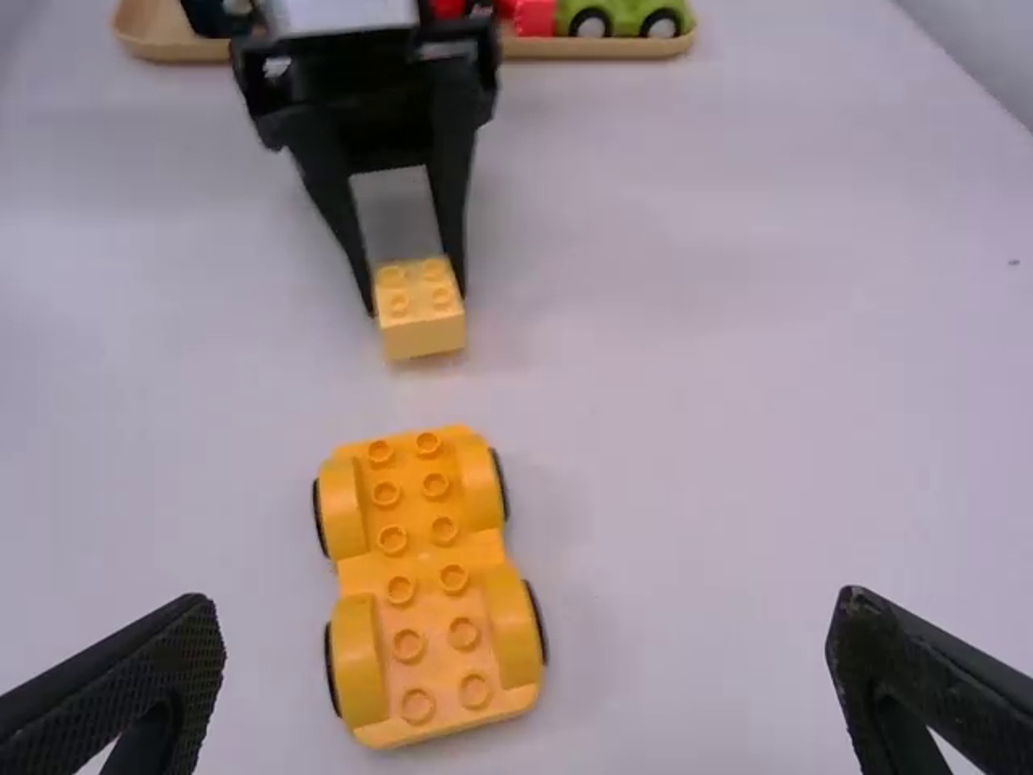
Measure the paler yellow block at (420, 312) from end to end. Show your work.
Real span ≈ 3.9 cm
Edges: (412, 262), (427, 354)
Apparent span = √((427 − 412)² + (354 − 262)²) = 93 px
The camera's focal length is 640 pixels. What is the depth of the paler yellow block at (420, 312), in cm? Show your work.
Distance from the camera = focal length × real span / apparent span = 640 × 3.9 / 93 = 26.8 cm
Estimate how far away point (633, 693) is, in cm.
19.5
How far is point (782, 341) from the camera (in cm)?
28.4
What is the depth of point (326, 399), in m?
0.251
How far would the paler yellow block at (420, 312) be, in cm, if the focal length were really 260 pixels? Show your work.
Distance from the camera = focal length × real span / apparent span = 260 × 3.9 / 93 = 10.9 cm
